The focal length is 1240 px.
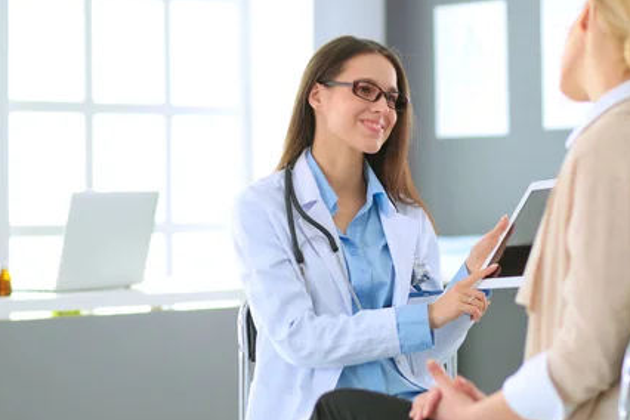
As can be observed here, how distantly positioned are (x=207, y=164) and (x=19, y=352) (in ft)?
7.45

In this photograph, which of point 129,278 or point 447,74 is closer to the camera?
point 129,278

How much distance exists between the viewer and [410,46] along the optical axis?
18.2 ft

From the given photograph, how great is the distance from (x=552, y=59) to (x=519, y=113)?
27 centimetres

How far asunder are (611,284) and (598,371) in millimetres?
117

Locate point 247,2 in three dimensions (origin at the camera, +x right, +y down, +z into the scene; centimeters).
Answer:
(-31, -94, 560)

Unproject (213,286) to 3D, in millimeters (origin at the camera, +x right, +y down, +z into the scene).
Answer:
(-308, 231, 3770)

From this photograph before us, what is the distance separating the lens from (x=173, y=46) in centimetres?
549

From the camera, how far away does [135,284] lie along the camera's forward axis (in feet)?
12.2

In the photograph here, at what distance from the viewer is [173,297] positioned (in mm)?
3566

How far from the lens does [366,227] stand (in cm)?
248

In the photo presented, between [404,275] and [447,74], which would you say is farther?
[447,74]

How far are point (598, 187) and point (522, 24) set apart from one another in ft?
12.2

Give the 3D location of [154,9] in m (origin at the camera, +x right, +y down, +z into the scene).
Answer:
(-0.71, -0.88, 5.44)

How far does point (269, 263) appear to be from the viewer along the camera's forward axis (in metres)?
2.31

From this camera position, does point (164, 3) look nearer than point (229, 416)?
No

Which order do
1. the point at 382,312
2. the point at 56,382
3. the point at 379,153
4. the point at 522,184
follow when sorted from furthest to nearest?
the point at 522,184, the point at 56,382, the point at 379,153, the point at 382,312

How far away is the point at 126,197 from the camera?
11.6ft

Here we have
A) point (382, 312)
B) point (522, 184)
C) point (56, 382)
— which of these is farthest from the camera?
point (522, 184)

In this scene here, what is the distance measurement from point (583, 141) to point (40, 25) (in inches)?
158

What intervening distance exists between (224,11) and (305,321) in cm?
356

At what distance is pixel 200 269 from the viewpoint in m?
5.60

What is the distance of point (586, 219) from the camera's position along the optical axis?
1.51 metres
